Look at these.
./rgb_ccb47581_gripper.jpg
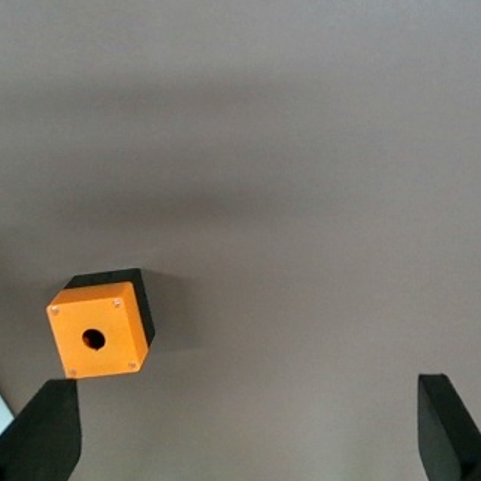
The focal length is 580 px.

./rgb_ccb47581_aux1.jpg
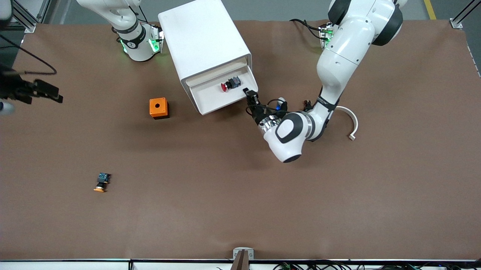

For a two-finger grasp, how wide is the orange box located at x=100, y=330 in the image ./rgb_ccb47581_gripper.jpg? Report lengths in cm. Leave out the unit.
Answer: 9.1
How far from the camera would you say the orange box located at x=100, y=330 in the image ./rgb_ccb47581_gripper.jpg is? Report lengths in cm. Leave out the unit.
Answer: 52.4
